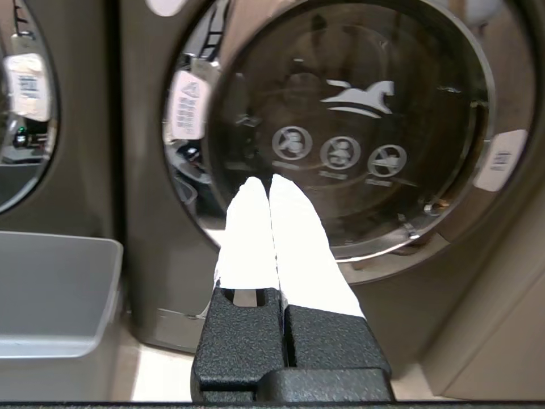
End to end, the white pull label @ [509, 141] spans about 95 millimeters.
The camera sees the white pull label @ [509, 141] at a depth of 530 millimeters.
